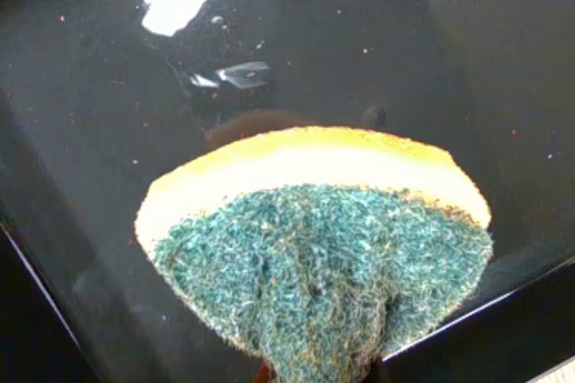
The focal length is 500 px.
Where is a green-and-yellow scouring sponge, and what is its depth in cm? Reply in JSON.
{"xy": [312, 236], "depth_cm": 7.4}
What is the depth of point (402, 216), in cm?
7.5
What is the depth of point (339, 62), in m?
0.17
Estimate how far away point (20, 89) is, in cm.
16.0
